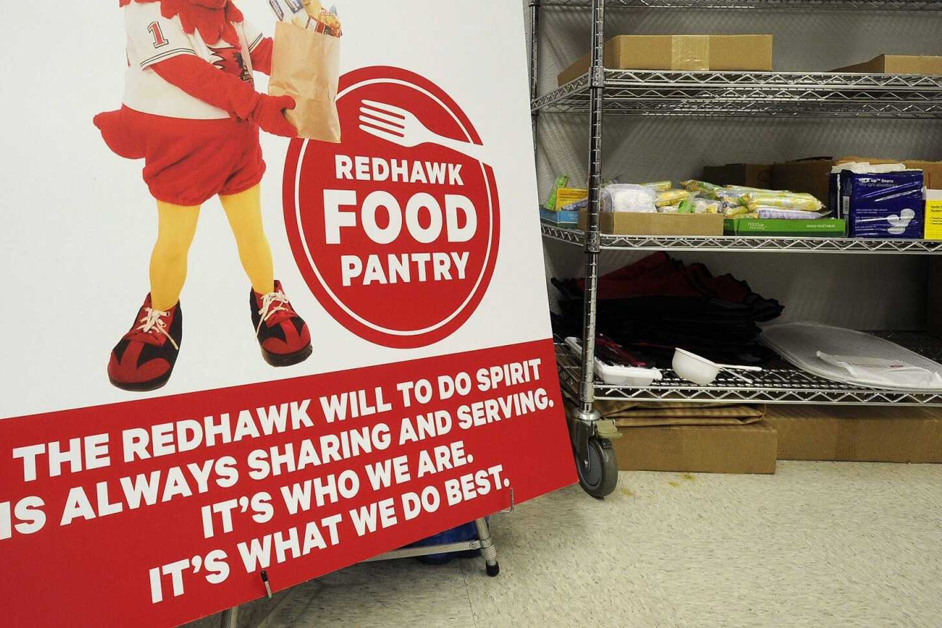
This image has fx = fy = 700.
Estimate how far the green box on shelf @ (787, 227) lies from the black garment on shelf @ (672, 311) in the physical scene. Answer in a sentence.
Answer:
The straight-line distance between the black garment on shelf @ (672, 311) and the green box on shelf @ (787, 227) is 0.31 metres.
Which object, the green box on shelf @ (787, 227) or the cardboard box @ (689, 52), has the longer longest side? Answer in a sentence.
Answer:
Setting the green box on shelf @ (787, 227) against the cardboard box @ (689, 52), the bigger one is the cardboard box.
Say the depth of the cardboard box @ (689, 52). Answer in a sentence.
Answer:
From where the picture was taken, the cardboard box @ (689, 52) is about 1.47 metres away.
